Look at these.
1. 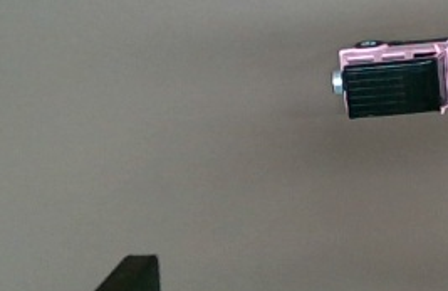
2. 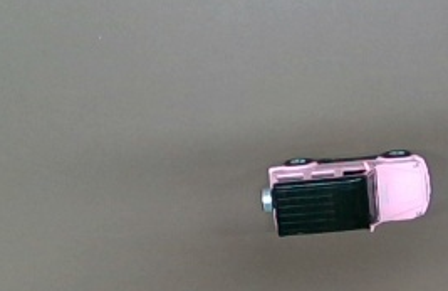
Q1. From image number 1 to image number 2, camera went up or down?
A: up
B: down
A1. A

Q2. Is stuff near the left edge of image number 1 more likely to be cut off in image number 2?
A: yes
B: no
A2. A

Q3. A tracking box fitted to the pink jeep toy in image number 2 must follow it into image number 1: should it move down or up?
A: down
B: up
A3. B

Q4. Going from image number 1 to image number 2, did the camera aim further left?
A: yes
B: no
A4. B

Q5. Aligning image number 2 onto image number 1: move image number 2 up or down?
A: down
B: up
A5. B

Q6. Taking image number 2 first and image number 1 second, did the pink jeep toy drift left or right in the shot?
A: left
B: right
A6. B

